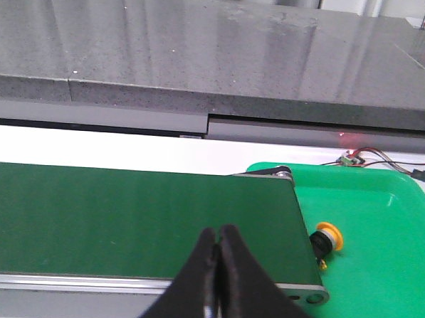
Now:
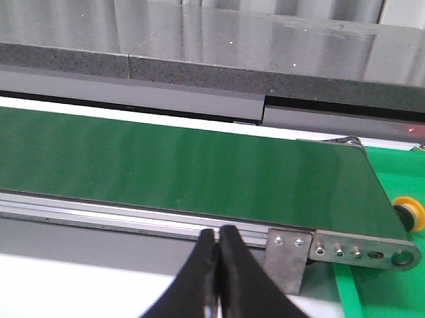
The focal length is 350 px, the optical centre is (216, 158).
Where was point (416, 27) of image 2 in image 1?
[354, 12]
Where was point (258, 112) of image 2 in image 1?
[202, 126]
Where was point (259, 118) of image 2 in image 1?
[204, 131]
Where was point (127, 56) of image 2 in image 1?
[67, 80]
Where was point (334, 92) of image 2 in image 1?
[272, 109]
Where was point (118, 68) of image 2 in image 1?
[58, 92]
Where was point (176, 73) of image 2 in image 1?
[119, 95]
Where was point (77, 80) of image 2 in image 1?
[15, 102]
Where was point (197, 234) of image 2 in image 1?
[144, 292]
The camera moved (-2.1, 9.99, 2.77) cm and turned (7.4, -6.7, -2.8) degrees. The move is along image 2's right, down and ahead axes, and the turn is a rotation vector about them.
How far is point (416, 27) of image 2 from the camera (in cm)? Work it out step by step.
In image 1: (354, 12)
Lens distortion: small
Corrected for the turn = (354, 12) rotated by (-7.4, 6.7, 2.8) degrees = (403, 64)
Shift in y = 64 - 27 = 37 px
Pixels from centre = 64 - 158 = -94 px
Depth = (focal length × move down - pixels from centre × move ahead) / shift = (350 × 9.99 - (-94) × 2.77) / 37 = (3496.5 - (-260.38)) / 37 = 3756.88 / 37 = 101.5 cm
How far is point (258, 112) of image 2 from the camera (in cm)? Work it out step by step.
In image 1: (202, 126)
Lens distortion: small
Corrected for the turn = (202, 126) rotated by (-7.4, 6.7, 2.8) degrees = (243, 172)
Shift in y = 172 - 112 = 60 px
Pixels from centre = 172 - 158 = 14 px
Depth = (focal length × move down - pixels from centre × move ahead) / shift = (350 × 9.99 - 14 × 2.77) / 60 = (3496.5 - 38.78) / 60 = 3457.72 / 60 = 57.6 cm
